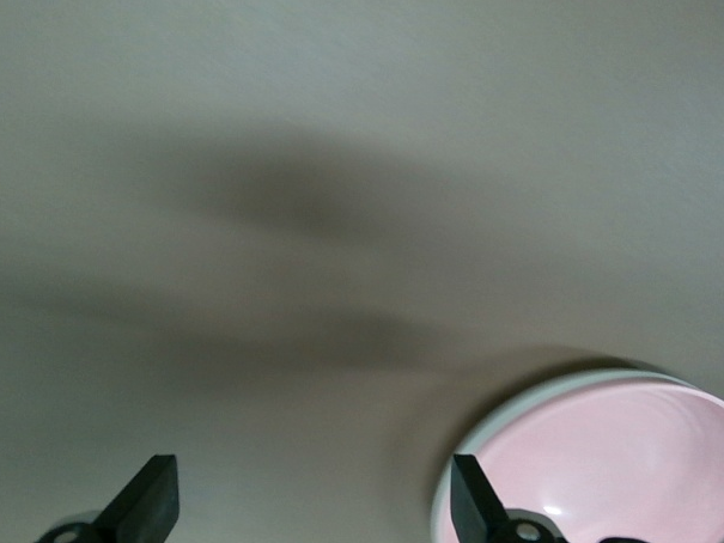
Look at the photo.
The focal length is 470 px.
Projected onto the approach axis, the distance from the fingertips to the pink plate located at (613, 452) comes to 118 millimeters.
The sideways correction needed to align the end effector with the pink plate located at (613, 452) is 177 millimeters right.
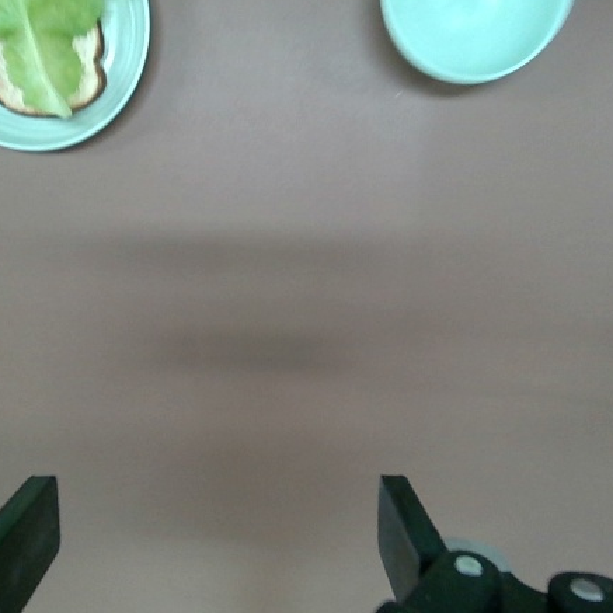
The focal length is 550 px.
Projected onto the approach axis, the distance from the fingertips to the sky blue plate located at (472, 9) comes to 282 millimeters.
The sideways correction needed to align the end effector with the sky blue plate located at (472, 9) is 181 millimeters right.
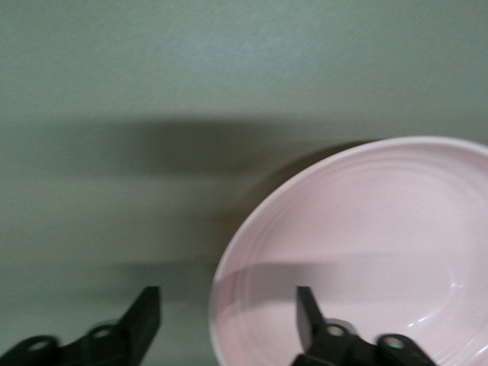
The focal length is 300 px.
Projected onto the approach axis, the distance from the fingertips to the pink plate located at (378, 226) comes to 9 millimeters.
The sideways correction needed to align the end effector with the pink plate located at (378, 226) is 86 millimeters right.
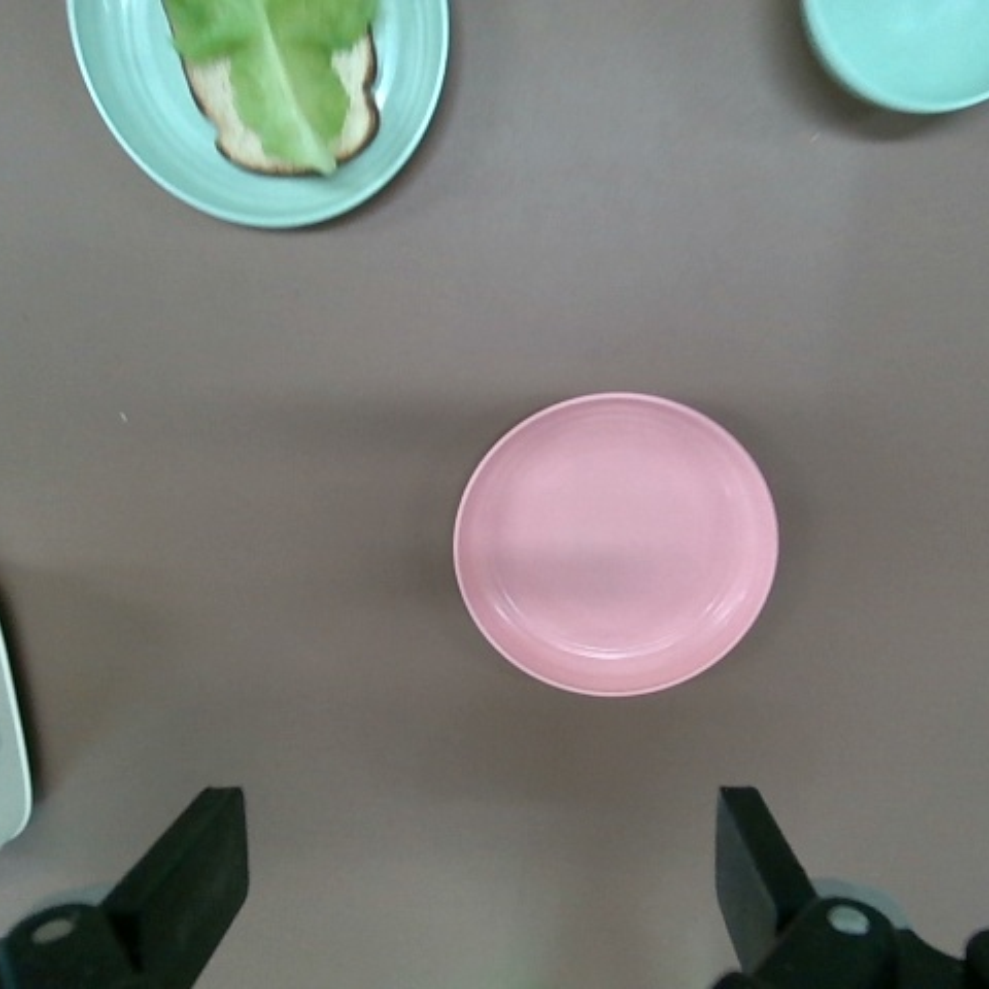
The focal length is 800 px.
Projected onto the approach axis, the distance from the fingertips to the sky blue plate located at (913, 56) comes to 277 millimeters.
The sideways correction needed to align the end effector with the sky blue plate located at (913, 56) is 209 millimeters right.
